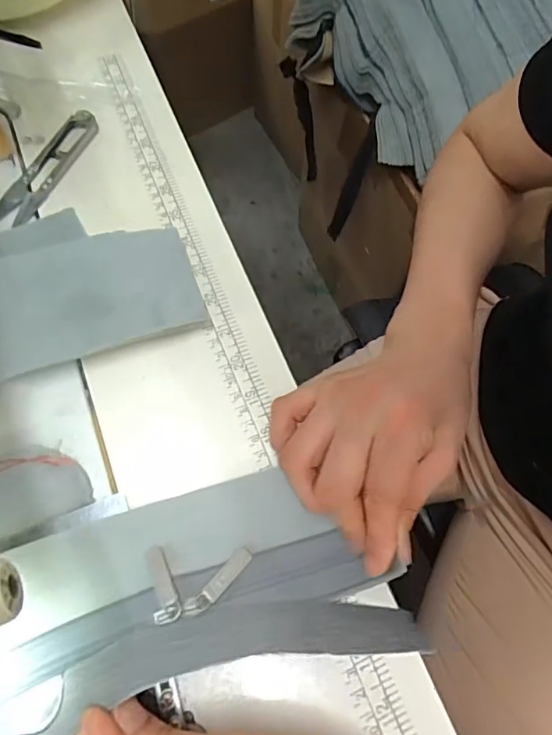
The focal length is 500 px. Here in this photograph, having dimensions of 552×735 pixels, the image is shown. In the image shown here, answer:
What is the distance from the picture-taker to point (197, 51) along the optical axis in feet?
3.42

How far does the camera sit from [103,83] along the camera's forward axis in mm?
411

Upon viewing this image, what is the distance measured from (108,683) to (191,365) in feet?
0.56

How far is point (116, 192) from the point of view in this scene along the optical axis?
379mm

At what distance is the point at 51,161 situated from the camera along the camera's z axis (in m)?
0.38

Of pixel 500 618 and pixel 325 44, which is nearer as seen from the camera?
pixel 500 618

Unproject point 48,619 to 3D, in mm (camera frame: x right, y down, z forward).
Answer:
(-112, 124, 270)

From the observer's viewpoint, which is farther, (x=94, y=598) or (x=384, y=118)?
(x=384, y=118)

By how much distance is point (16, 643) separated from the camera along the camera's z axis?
0.880ft

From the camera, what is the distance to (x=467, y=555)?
49.2 centimetres

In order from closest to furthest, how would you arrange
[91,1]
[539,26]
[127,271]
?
[127,271] < [91,1] < [539,26]

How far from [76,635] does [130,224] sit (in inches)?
10.06

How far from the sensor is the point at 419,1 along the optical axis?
616 millimetres

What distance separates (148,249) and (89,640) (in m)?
0.23

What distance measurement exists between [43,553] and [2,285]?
0.16m

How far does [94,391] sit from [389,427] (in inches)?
7.26

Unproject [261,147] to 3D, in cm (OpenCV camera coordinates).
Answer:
(-3.6, -55.2, 122.0)

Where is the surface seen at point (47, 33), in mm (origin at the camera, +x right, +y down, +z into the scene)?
(-197, -289, 428)

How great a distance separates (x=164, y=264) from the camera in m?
0.34

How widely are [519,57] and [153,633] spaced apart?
66.7 cm

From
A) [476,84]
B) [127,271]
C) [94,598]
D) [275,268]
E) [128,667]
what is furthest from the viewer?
[275,268]

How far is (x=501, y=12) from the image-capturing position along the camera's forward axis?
554 millimetres

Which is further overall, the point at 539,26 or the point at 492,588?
the point at 539,26
